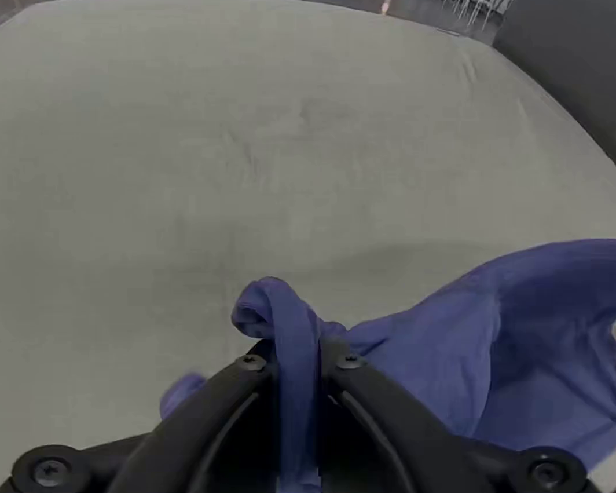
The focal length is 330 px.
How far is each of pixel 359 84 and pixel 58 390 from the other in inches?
26.68

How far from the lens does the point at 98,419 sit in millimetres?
215

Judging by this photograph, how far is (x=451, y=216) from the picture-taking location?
429mm

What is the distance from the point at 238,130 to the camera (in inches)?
17.61

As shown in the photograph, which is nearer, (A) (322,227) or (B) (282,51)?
(A) (322,227)

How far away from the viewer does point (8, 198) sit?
0.980 feet

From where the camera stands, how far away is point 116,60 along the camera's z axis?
51.8 centimetres

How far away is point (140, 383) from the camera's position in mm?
243

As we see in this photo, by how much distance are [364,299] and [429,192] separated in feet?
0.686

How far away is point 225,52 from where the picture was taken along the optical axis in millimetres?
594

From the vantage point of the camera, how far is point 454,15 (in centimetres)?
402.3

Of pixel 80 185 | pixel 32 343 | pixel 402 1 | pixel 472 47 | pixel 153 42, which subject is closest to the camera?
pixel 32 343

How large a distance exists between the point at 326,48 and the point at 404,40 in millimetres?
347

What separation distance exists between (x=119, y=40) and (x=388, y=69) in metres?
0.643

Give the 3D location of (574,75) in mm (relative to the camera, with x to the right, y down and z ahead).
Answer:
(941, -542, 789)

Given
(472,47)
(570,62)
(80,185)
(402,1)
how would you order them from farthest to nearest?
(402,1) → (472,47) → (570,62) → (80,185)

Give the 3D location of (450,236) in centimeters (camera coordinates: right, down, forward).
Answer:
(18.6, -0.9, 40.6)

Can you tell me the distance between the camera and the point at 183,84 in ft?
1.627

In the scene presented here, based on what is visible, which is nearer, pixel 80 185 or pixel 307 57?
pixel 80 185

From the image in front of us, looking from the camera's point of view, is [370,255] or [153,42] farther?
[153,42]

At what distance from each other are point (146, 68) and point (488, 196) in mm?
655

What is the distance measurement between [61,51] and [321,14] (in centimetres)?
77.6

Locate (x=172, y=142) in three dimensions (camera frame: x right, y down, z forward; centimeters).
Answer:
(-18.5, -13.7, 40.7)
